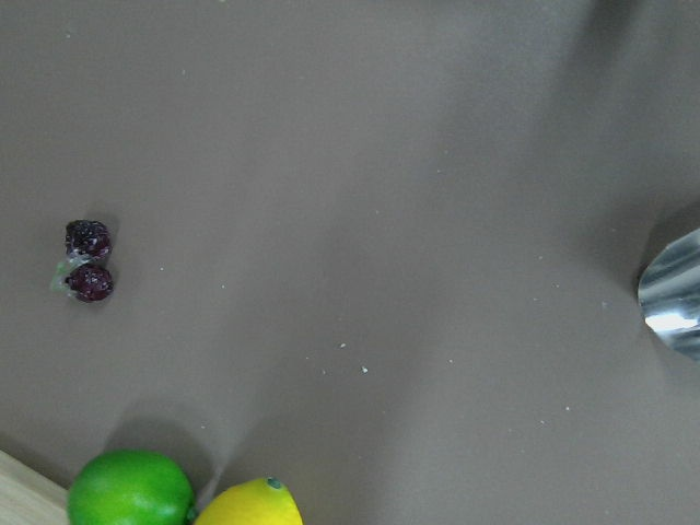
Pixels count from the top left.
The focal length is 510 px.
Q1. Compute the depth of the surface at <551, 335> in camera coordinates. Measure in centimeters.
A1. The depth of the surface at <551, 335> is 29.3 centimeters.

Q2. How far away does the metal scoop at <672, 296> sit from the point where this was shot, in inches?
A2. The depth of the metal scoop at <672, 296> is 11.0 inches.

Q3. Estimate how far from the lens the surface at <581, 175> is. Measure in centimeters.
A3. The camera is separated from the surface at <581, 175> by 29.3 centimeters.

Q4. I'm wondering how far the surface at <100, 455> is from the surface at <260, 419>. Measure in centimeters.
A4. As the crow flies, the surface at <260, 419> to the surface at <100, 455> is 9.4 centimeters.

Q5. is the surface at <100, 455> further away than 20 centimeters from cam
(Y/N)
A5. Y

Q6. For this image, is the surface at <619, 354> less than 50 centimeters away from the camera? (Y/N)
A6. Y

